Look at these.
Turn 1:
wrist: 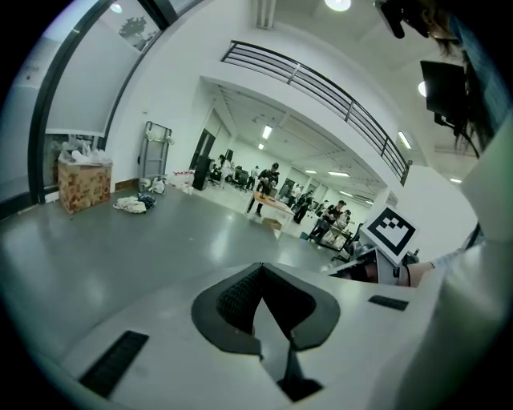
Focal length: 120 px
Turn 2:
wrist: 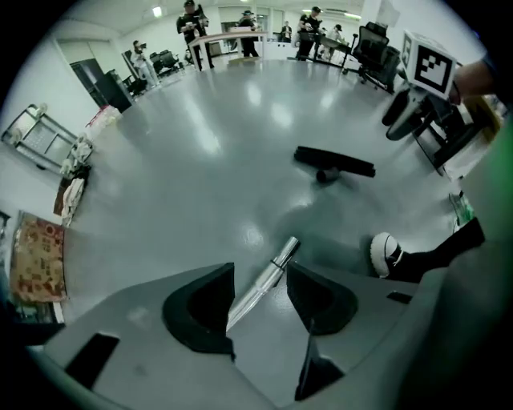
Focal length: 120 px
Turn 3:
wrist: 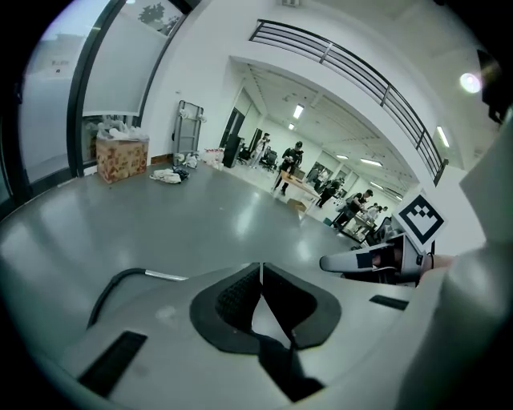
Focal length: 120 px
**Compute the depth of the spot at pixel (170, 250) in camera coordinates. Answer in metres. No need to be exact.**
~0.8 meters

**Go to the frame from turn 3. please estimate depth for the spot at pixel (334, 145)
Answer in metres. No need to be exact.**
~5.0 meters

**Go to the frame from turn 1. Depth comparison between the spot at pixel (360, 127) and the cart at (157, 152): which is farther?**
The spot at pixel (360, 127)

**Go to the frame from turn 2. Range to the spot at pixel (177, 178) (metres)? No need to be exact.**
~0.4 meters

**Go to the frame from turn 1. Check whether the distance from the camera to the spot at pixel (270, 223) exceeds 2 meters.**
Yep

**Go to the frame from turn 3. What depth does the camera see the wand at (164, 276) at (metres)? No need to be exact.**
~0.6 meters

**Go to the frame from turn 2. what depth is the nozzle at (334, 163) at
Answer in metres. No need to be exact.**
~0.3 meters

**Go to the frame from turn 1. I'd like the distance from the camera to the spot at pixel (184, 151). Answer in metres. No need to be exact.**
~2.7 meters

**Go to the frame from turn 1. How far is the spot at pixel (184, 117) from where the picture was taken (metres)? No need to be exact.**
~2.0 meters

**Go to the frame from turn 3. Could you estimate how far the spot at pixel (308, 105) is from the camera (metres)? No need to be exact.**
~2.8 meters

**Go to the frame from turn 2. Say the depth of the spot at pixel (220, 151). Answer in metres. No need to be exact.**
~0.4 meters

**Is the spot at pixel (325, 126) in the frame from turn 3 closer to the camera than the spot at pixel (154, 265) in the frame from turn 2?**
Nope

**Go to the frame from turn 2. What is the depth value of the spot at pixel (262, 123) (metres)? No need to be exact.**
~0.5 meters

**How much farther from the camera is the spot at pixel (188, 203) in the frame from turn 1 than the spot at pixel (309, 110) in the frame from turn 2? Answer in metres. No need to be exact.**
1.5 meters

